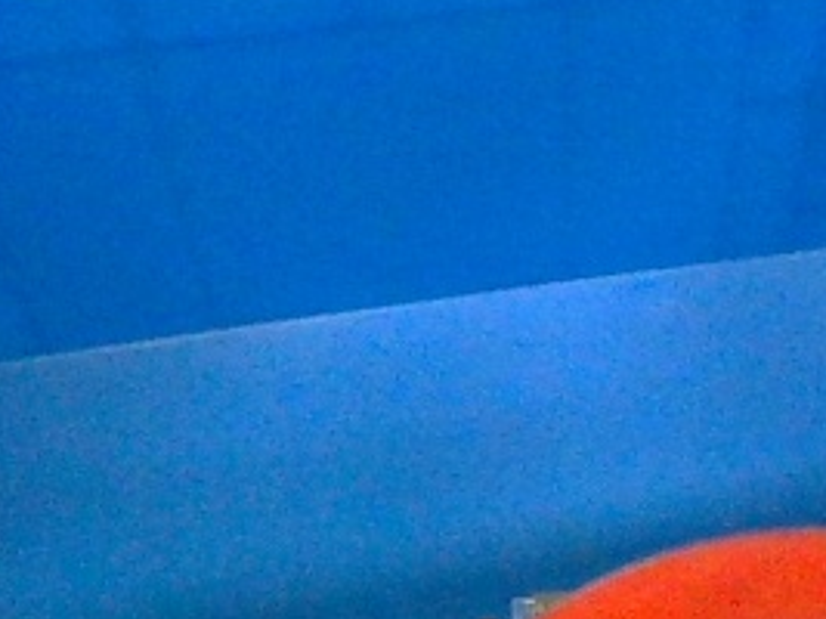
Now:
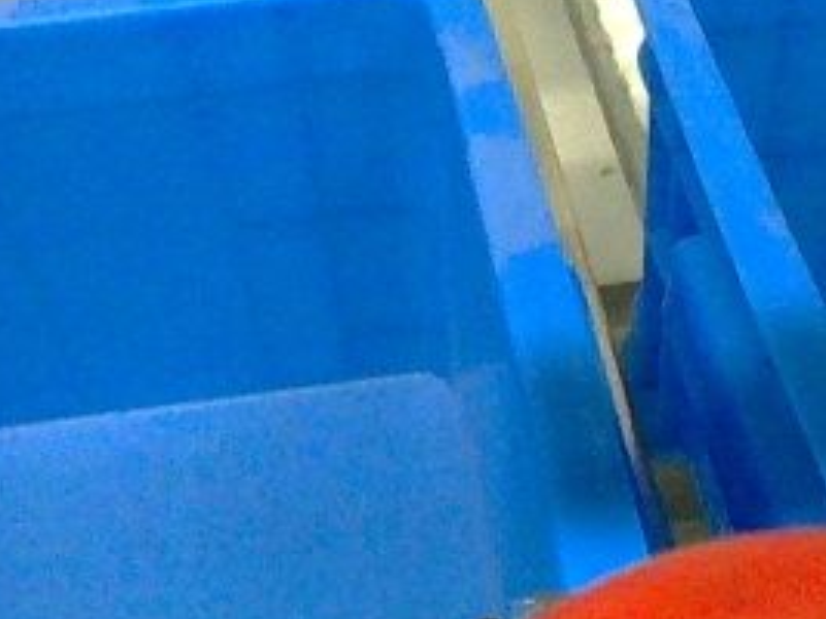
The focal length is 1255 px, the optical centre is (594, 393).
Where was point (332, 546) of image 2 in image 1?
[809, 388]
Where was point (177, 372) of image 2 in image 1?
[650, 244]
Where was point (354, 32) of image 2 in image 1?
out of view
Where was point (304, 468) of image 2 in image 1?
[766, 326]
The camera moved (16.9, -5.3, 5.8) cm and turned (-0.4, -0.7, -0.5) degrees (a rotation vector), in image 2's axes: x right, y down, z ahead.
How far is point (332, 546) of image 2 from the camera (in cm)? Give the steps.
In image 1: (809, 388)
Lens distortion: small
Without the rotation = (809, 388) rotated by (0.4, 0.7, 0.5) degrees = (825, 381)
Parallax in x = 825 − 332 = 493 px
Pixels from centre = 825 − 594 = 231 px
Depth = (focal length × move right − pixels from centre × move ahead) ÷ parallax = (1255 × 16.9 − 231 × 5.8) ÷ 493 = (21209.5 − 1339.8) ÷ 493 = 19869.7 ÷ 493 = 40.3 cm
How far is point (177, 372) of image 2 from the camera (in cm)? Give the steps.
In image 1: (650, 244)
Lens distortion: small
Without the rotation = (650, 244) rotated by (0.4, 0.7, 0.5) degrees = (667, 236)
Parallax in x = 667 − 177 = 490 px
Pixels from centre = 667 − 594 = 73 px
Depth = (focal length × move right − pixels from centre × move ahead) ÷ parallax = (1255 × 16.9 − 73 × 5.8) ÷ 490 = (21209.5 − 423.4) ÷ 490 = 20786.1 ÷ 490 = 42.4 cm
